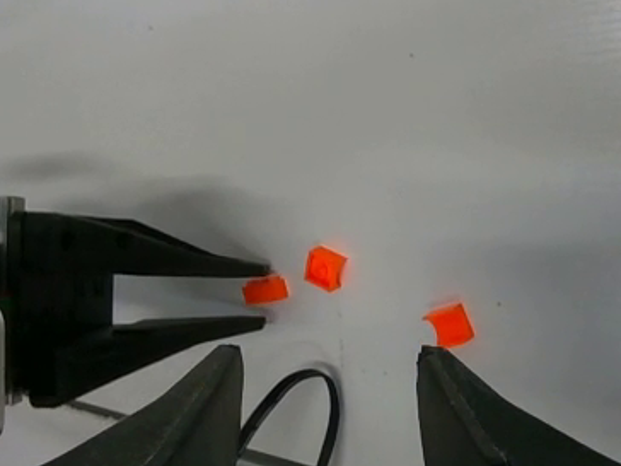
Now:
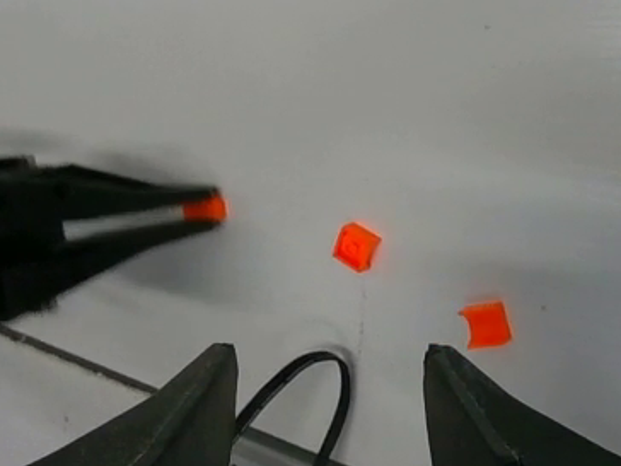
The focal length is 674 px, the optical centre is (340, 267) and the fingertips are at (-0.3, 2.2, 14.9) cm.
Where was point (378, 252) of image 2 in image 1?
[346, 271]
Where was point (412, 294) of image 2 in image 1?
[381, 306]
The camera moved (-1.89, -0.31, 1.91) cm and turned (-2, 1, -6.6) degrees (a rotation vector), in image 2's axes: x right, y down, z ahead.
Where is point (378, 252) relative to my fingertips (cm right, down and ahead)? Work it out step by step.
Match in image 1: (346, 271)
Lens distortion: small
Without the rotation = (346, 271) rotated by (2, -1, 6.6) degrees = (335, 248)
Parallax in x = 335 - 378 = -43 px
Pixels from centre = 335 - 340 = -5 px
Depth = (focal length × move right - pixels from centre × move ahead) / parallax = (674 × (-1.89) - (-5) × 1.91) / (-43) = (-1273.86 - (-9.55)) / (-43) = -1264.31 / (-43) = 29.4 cm
Right of the camera = (x - centre x) × depth / focal length = (378 - 340) × 29.4 / 674 = 1.7 cm
Down from the camera = (y - centre y) × depth / focal length = (252 - 267) × 29.4 / 674 = -0.7 cm
From the fingertips = (right, down, depth) - fingertips = (1.7, -0.7, 29.4) - (-0.3, 2.2, 14.9) = (2.0, -2.9, 14.5) cm
Between the fingers? no
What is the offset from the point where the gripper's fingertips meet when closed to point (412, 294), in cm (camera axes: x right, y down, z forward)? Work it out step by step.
Match in image 1: (381, 306)
Lens distortion: small
Without the rotation = (381, 306) rotated by (2, -1, 6.6) degrees = (366, 286)
Parallax in x = 366 - 412 = -46 px
Pixels from centre = 366 - 340 = 26 px
Depth = (focal length × move right - pixels from centre × move ahead) / parallax = (674 × (-1.89) - 26 × 1.91) / (-46) = (-1273.86 - 49.66) / (-46) = -1323.52 / (-46) = 28.8 cm
Right of the camera = (x - centre x) × depth / focal length = (412 - 340) × 28.8 / 674 = 3.1 cm
Down from the camera = (y - centre y) × depth / focal length = (294 - 267) × 28.8 / 674 = 1.2 cm
From the fingertips = (right, down, depth) - fingertips = (3.1, 1.2, 28.8) - (-0.3, 2.2, 14.9) = (3.4, -1.0, 13.9) cm
Between the fingers? no
